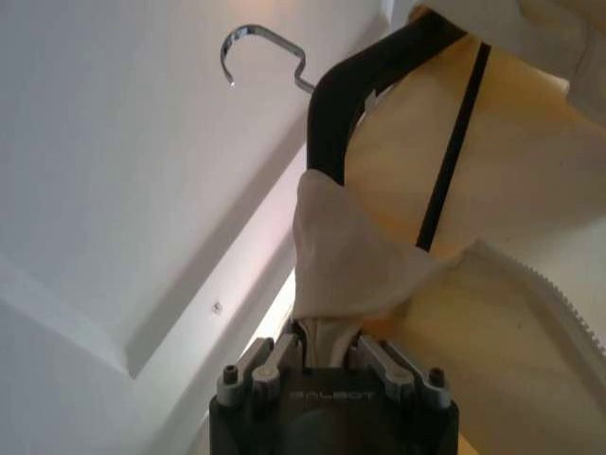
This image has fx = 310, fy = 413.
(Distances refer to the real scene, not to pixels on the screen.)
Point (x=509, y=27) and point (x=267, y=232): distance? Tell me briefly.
Around 3.0 metres, point to point.
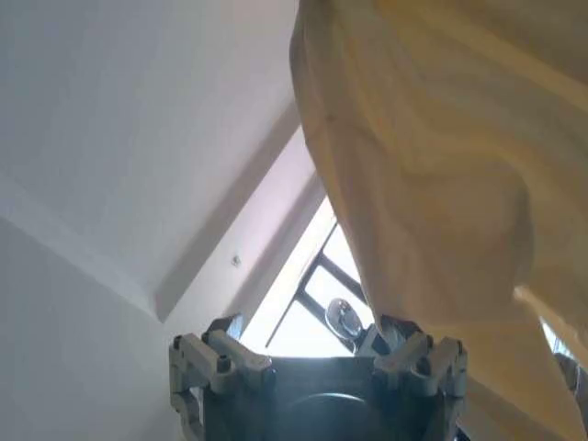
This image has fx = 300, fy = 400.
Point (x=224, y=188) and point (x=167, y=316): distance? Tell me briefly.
Around 0.9 metres, point to point.
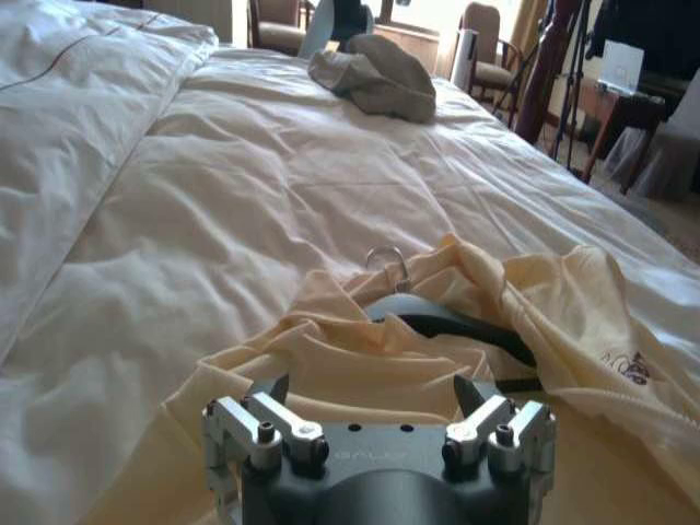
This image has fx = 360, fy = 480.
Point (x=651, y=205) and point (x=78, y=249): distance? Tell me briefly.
Around 4.0 metres, point to point.
